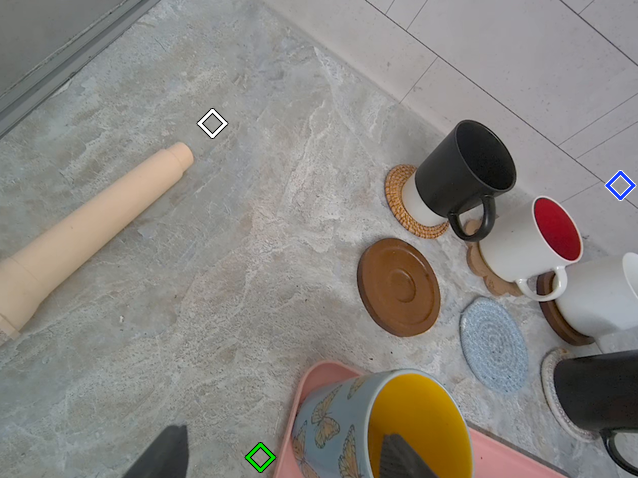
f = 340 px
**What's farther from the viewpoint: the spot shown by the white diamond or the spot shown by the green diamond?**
the spot shown by the white diamond

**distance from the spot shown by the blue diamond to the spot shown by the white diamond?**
0.650 m

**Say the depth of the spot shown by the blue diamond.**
0.612 m

